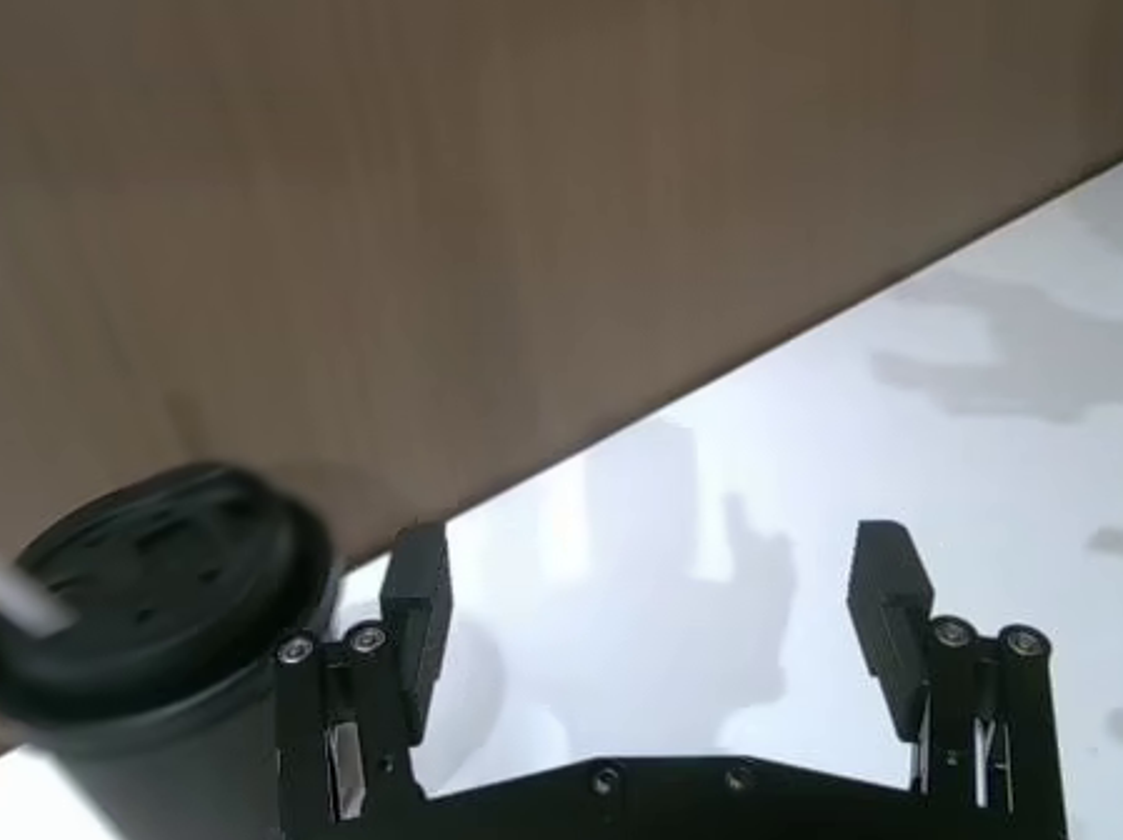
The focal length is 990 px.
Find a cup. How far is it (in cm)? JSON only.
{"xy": [171, 708], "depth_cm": 22.1}
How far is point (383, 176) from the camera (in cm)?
35.1
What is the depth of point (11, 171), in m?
0.274
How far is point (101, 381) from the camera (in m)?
0.311
